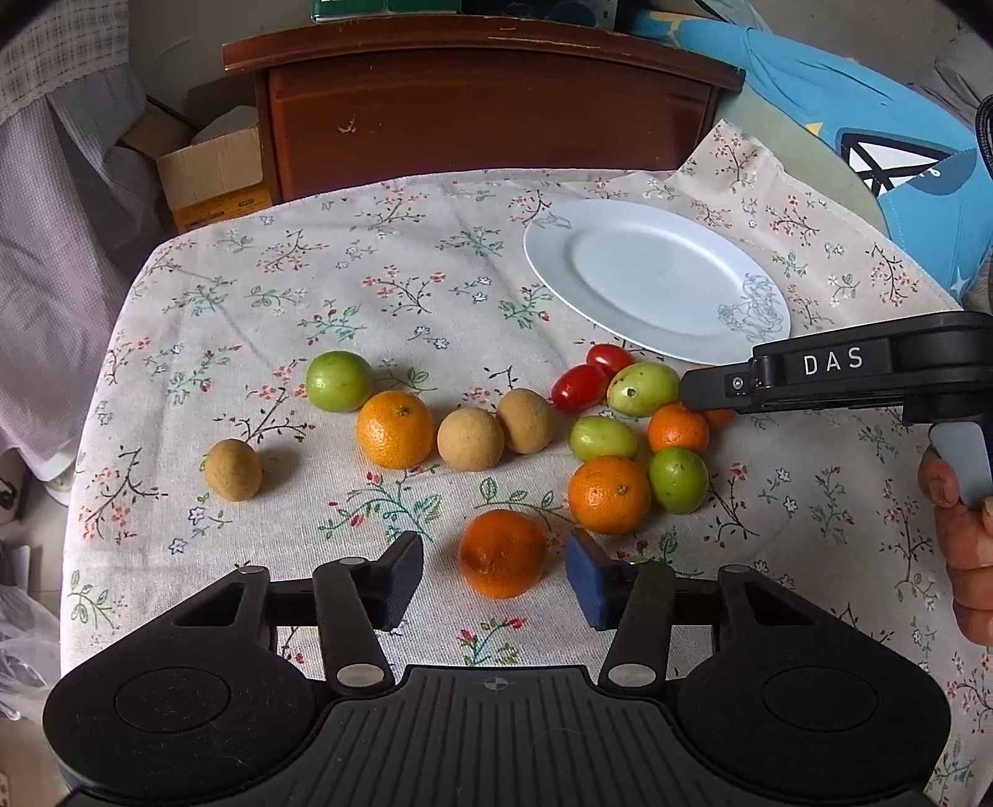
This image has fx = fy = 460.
What would you say the width of the dark orange mandarin at x=503, y=553 is? Measure in cm. -> approx. 3.3 cm
The round green fruit at x=339, y=380 vs the dark wooden cabinet at x=485, y=112, which is nearer the lens? -> the round green fruit
